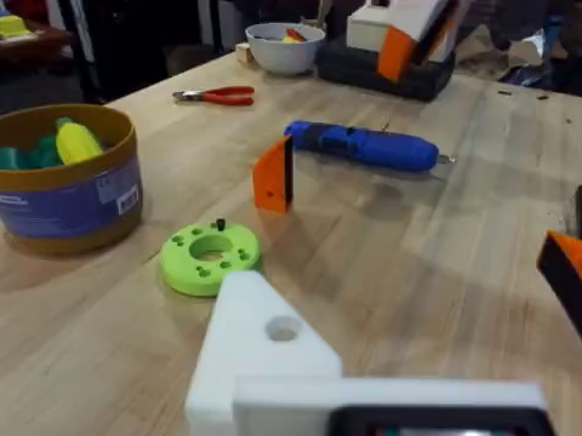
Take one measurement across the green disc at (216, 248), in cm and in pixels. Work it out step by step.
Actual size ~ 8.9 cm
Edges: (167, 285), (245, 227)
Size in the image = sqrt((245 - 167)**2 + (285 - 227)**2) = 97 px
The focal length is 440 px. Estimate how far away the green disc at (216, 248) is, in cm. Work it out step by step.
Depth = focal length * actual size / size in the image = 440 * 8.9 / 97 = 40.4 cm
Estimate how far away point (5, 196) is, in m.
0.36
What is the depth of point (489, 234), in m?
0.48
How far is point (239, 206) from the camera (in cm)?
49.4
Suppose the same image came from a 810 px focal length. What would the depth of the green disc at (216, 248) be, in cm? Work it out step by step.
Depth = focal length * actual size / size in the image = 810 * 8.9 / 97 = 74.3 cm
